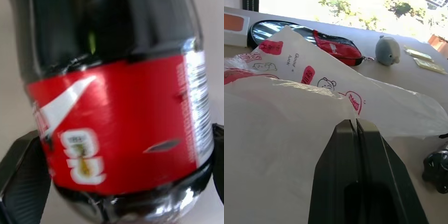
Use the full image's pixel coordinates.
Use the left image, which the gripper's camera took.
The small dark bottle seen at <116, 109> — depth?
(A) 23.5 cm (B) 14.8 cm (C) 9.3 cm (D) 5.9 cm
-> D
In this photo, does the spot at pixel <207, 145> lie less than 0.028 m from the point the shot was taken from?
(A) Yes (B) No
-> B
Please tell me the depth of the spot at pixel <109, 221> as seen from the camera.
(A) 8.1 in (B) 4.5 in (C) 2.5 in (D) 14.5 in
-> C
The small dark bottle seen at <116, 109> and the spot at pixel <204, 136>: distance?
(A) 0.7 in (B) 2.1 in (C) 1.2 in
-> C
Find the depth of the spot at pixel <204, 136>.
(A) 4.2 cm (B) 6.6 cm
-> B
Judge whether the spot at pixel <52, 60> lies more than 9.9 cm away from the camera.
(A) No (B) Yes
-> A
